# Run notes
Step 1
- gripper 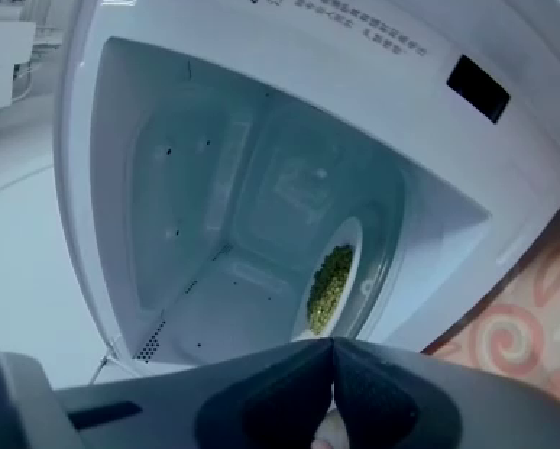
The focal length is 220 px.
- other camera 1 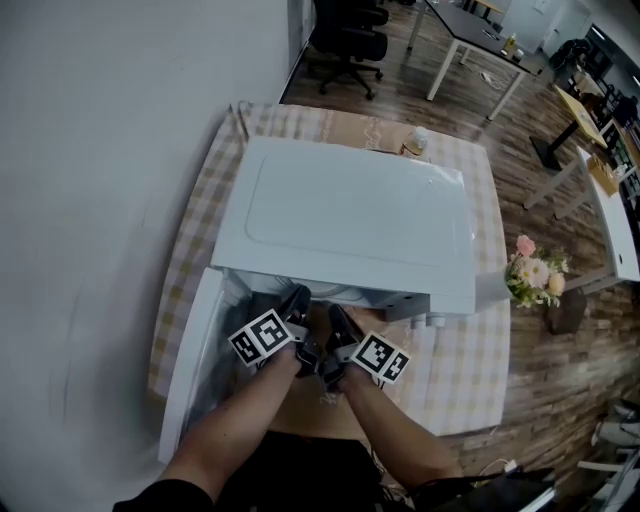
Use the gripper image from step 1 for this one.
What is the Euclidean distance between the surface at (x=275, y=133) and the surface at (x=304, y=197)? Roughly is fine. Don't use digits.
four inches

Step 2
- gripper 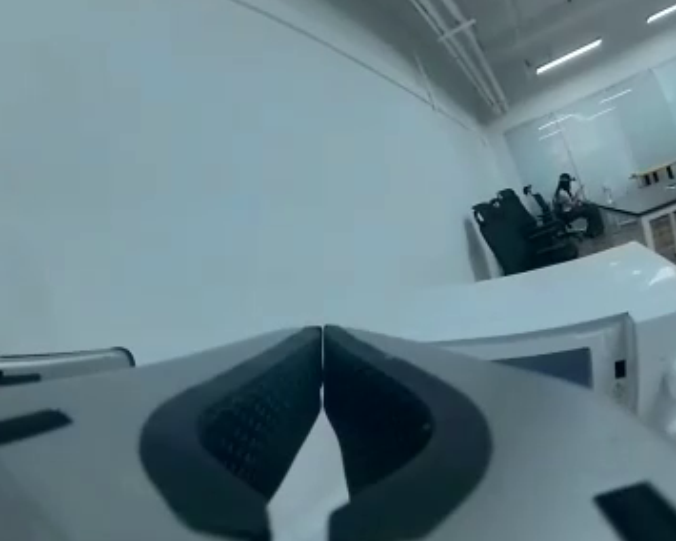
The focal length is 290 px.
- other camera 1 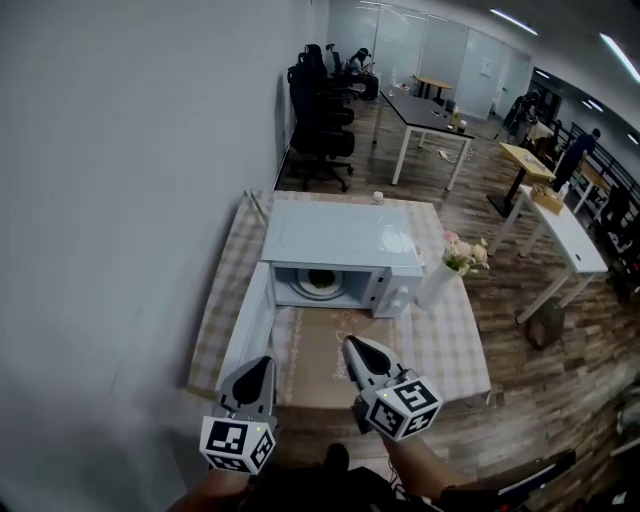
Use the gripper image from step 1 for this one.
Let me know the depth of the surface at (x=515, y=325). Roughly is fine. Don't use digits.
two inches

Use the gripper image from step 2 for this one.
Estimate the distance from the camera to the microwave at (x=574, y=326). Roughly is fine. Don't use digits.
eleven inches

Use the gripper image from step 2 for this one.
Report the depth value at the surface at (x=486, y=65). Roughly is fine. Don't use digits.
ninety-nine inches

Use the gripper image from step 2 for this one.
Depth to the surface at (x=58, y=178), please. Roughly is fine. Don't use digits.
fifteen inches

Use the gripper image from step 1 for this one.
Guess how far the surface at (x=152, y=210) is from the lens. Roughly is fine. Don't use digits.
eight inches

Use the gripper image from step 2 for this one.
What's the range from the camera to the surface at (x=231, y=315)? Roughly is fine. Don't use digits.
twenty-five inches

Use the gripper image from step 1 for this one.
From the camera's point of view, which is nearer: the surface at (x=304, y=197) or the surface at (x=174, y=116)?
the surface at (x=174, y=116)

